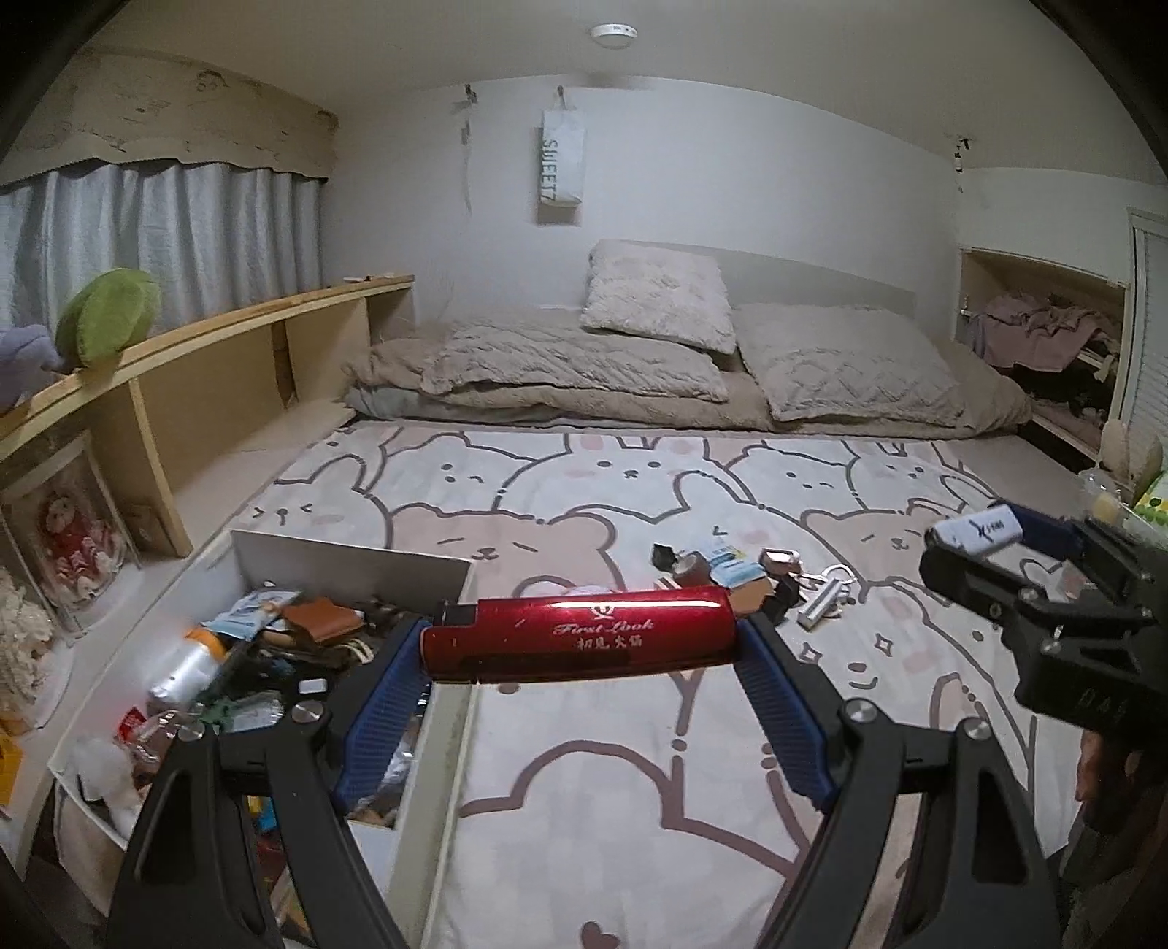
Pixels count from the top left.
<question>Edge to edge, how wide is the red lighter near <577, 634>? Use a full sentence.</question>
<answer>For the red lighter near <577, 634>, the width is 0.021m.</answer>
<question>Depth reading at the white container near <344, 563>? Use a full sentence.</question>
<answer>The white container near <344, 563> appears at a camera distance of 0.351m.</answer>
